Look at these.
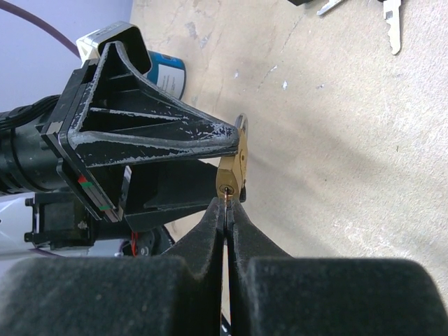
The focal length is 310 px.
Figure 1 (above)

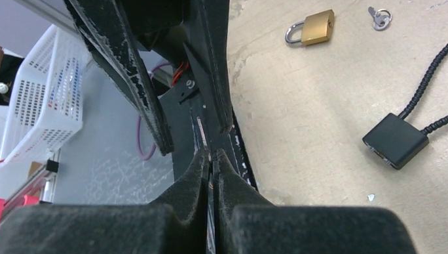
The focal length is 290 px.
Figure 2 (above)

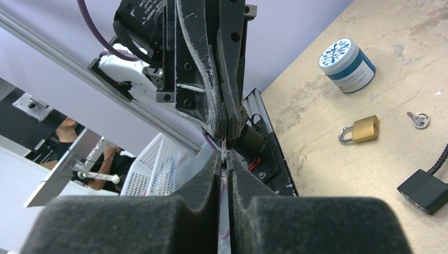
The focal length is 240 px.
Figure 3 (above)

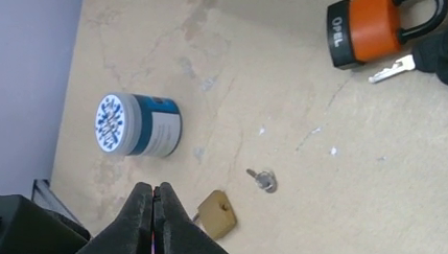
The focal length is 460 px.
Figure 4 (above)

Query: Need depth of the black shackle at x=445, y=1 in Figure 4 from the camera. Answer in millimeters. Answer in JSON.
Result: {"value_mm": 293}
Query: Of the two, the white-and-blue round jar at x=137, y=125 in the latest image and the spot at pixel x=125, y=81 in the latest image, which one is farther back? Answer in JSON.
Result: {"value": "spot at pixel x=125, y=81 in the latest image"}
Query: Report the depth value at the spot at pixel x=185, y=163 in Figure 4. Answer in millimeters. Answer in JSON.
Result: {"value_mm": 471}
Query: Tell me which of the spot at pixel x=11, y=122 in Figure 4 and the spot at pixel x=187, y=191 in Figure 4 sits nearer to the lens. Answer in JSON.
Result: {"value": "spot at pixel x=187, y=191 in Figure 4"}
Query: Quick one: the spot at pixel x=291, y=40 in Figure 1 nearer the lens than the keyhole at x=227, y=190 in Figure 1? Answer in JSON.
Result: {"value": false}
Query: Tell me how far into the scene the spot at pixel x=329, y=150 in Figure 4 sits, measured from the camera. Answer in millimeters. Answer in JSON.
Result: {"value_mm": 352}
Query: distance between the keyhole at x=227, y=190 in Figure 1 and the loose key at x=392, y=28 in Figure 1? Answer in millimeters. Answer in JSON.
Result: {"value_mm": 136}
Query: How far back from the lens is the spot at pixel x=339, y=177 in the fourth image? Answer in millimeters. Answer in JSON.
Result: {"value_mm": 344}
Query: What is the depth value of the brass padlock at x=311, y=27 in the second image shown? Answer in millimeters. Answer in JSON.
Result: {"value_mm": 322}
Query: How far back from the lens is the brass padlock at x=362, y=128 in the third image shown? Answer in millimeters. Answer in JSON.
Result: {"value_mm": 332}
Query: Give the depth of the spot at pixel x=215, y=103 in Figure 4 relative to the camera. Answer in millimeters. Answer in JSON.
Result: {"value_mm": 445}
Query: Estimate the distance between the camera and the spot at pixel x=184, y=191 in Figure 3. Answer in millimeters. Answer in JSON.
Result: {"value_mm": 82}
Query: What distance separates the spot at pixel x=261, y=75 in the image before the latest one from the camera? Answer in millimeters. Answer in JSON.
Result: {"value_mm": 740}
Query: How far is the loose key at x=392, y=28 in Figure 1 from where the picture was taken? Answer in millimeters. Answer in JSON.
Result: {"value_mm": 177}
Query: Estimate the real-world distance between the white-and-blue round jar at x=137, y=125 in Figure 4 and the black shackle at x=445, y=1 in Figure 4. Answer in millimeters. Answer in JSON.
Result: {"value_mm": 270}
